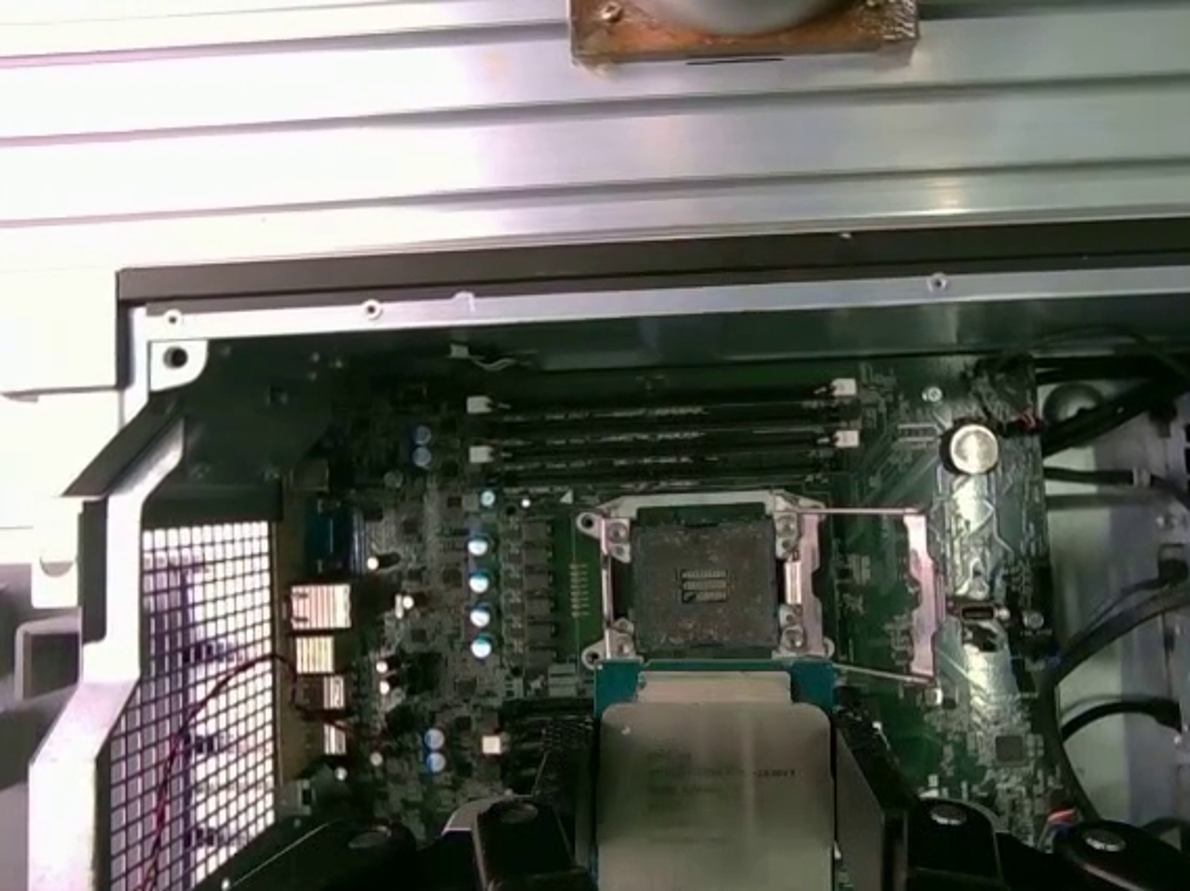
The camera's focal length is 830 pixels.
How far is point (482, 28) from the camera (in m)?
0.38
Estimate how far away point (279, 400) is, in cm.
26.7
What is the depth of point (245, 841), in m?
0.28
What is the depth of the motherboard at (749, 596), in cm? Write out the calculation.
Physical size ~ 30.2 cm
Edge pixels: (289, 595), (1048, 598)
Size in pixels = sqrt((1048 - 289)**2 + (598 - 595)**2) = 759 px
Depth = focal length * physical size / size in pixels = 830 * 30.2 / 759 = 33.0 cm
